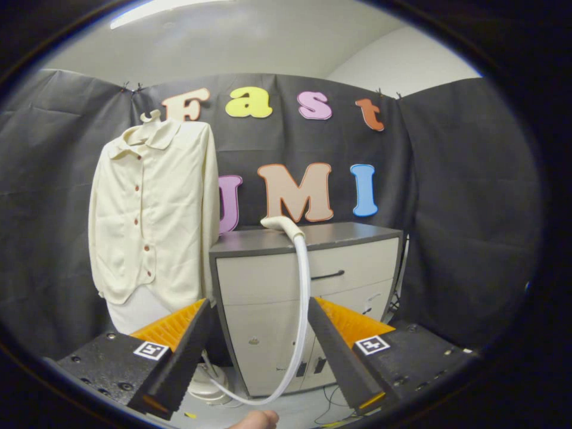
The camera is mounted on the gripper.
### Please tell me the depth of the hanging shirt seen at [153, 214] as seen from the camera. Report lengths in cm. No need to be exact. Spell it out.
Forty centimetres

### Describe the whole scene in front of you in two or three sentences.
A cream buttoned shirt hangs on the left, beside a grey and white cabinet with a steamer head and its hose resting on top. Behind them is a dark backdrop decorated with large colourful letters. Your two gripper fingers reach in from the bottom of the view, and part of a person's hand shows at the bottom edge.

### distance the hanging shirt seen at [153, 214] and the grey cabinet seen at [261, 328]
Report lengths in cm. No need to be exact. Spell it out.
Forty-four centimetres

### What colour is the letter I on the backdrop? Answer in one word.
Blue

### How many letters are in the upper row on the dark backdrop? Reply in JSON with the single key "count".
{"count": 4}

